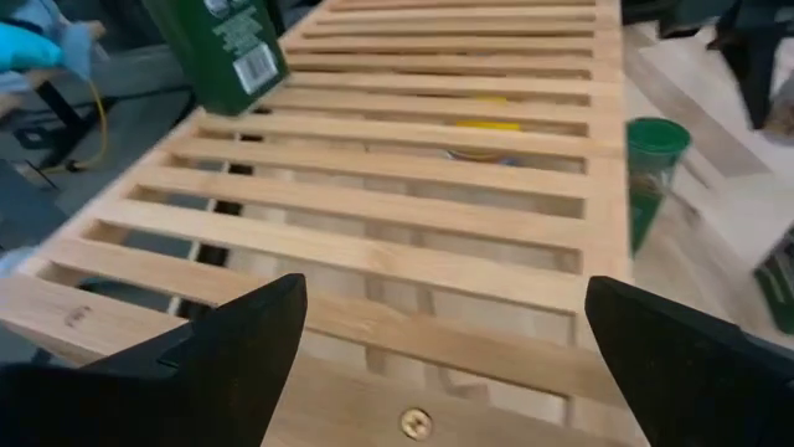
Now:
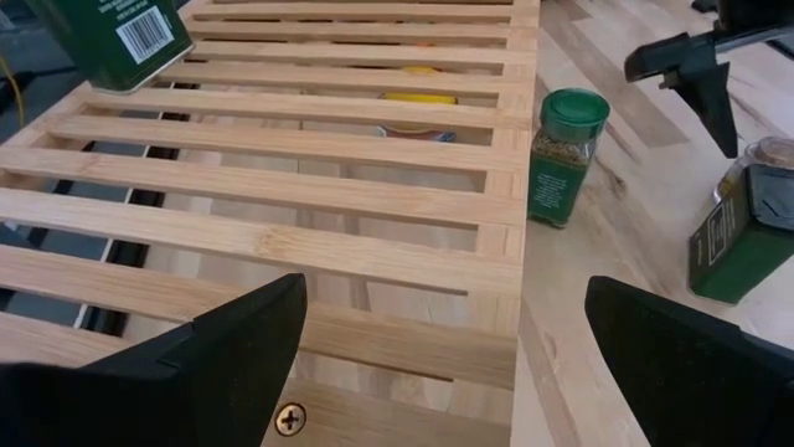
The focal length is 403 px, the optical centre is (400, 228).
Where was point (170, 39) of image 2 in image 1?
[273, 71]
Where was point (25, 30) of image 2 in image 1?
[115, 61]
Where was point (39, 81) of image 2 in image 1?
[121, 105]
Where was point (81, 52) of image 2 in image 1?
[202, 84]
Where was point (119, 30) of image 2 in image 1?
[235, 63]
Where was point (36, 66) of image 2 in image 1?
[120, 91]
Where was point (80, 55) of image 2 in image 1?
[200, 85]
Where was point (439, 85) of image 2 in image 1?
[529, 115]
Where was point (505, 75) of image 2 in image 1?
[592, 105]
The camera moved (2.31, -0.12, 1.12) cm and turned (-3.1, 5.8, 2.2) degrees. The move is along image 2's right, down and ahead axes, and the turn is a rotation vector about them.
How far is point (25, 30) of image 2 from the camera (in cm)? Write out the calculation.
Match in image 1: (115, 61)
Lens distortion: small
Corrected for the turn = (115, 61) rotated by (3.1, -5.8, -2.2) degrees = (33, 32)
Disparity in x = 33 − 25 = 8 px, too small to triangulate
Depth ≈ 270.0 cm
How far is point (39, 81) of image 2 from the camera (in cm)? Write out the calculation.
Match in image 1: (121, 105)
Lens distortion: small
Corrected for the turn = (121, 105) rotated by (3.1, -5.8, -2.2) degrees = (44, 82)
Disparity in x = 44 − 39 = 5 px, too small to triangulate
Depth ≈ 222.9 cm
